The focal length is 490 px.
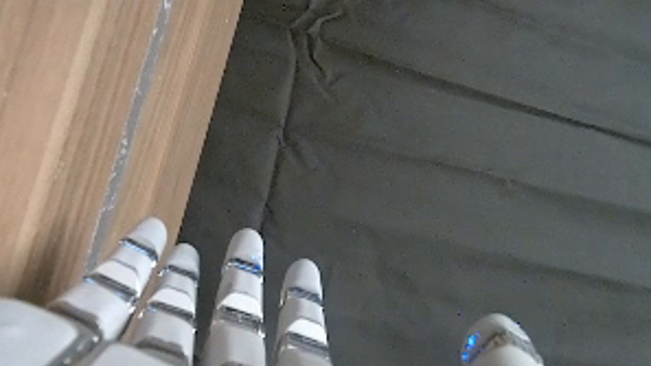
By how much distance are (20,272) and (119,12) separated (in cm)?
10.6

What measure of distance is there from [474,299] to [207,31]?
15.83 inches

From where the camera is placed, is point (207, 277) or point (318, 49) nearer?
point (207, 277)

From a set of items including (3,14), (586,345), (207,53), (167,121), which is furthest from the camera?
(586,345)

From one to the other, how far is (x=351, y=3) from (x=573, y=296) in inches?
16.52

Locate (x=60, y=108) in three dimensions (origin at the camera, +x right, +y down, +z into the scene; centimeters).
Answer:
(-9.4, -2.4, 16.9)

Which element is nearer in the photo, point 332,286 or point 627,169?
point 332,286

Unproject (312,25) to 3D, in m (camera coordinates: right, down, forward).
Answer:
(-0.020, -0.168, 0.614)

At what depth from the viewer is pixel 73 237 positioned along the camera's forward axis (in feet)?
0.676

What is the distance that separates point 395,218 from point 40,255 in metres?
0.451

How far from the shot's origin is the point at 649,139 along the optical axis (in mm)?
654

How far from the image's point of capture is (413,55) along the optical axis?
626 mm

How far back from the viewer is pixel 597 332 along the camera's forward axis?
23.51 inches

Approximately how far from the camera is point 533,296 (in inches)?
23.33

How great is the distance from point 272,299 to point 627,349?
1.416 feet

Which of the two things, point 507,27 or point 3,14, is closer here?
point 3,14

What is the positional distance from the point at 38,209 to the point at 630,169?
67.0cm

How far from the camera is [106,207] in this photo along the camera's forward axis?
0.789ft

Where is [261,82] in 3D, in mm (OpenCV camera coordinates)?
(-78, -105, 591)

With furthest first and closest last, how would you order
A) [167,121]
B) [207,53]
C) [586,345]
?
[586,345]
[207,53]
[167,121]

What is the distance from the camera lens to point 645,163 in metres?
0.647

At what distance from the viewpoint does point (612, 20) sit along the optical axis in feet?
2.214

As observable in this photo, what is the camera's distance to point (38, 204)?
16.6cm
